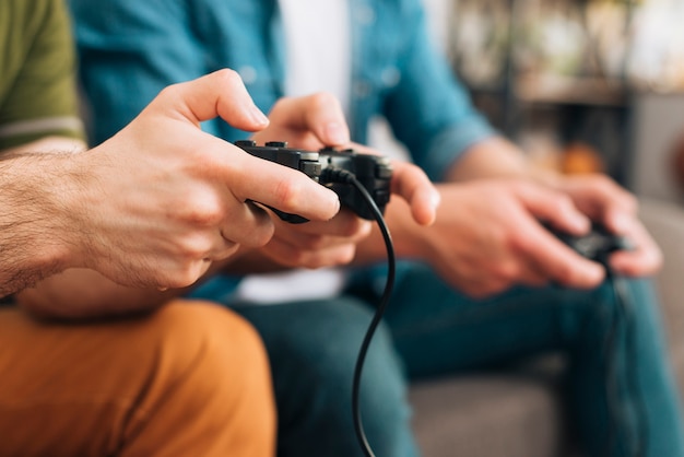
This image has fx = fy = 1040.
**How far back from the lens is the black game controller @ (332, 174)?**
About 31.3 inches from the camera.

